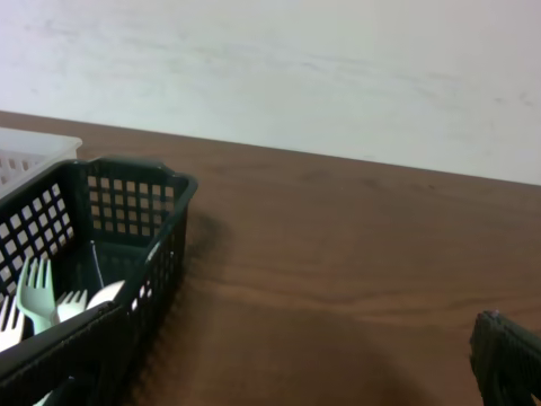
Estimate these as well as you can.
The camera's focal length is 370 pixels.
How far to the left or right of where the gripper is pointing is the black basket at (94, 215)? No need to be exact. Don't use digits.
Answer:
left nineteen centimetres
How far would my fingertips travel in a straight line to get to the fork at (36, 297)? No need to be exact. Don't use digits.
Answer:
twenty-six centimetres
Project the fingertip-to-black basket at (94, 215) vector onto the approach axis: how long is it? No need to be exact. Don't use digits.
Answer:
twenty-three centimetres
